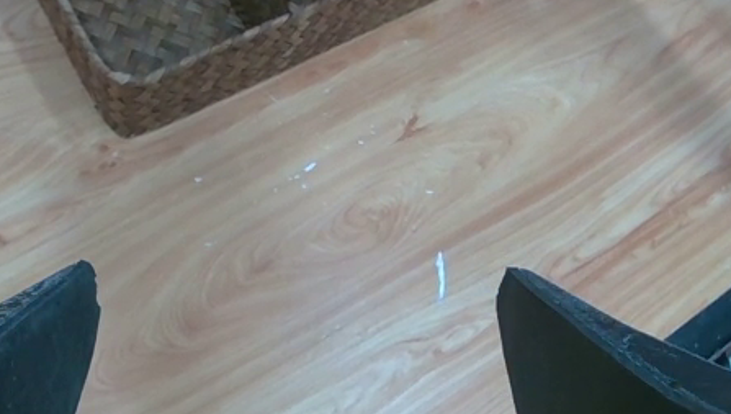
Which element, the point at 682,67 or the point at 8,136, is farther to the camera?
the point at 682,67

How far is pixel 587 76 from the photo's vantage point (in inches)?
20.51

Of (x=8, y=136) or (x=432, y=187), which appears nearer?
(x=8, y=136)

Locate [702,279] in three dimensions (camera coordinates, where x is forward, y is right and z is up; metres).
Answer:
(0.502, 0.228, -0.049)

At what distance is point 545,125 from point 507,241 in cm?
9.1

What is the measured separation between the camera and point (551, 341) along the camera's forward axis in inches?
4.79

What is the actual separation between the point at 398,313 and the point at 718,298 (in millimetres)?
230

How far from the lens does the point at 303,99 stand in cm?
45.3

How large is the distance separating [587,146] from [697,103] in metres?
0.104

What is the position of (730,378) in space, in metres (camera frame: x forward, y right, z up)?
(0.095, 0.047, -0.022)

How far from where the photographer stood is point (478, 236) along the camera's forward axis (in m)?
0.462

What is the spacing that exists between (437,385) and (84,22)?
0.311 meters

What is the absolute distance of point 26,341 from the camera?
0.347 ft

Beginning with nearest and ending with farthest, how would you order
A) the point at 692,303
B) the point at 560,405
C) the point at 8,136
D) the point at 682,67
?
the point at 560,405 → the point at 8,136 → the point at 692,303 → the point at 682,67

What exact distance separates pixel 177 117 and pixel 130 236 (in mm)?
78

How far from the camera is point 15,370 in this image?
101mm

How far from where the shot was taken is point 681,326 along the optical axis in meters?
0.488

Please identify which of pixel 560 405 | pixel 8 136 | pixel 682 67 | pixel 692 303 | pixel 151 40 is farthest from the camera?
pixel 682 67

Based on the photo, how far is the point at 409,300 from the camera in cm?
43.8

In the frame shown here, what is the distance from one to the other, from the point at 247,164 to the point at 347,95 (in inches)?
3.25

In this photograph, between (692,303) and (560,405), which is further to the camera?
(692,303)

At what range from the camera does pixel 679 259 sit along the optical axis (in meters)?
0.500

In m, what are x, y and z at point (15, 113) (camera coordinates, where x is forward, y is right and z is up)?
(0.399, -0.207, 0.055)
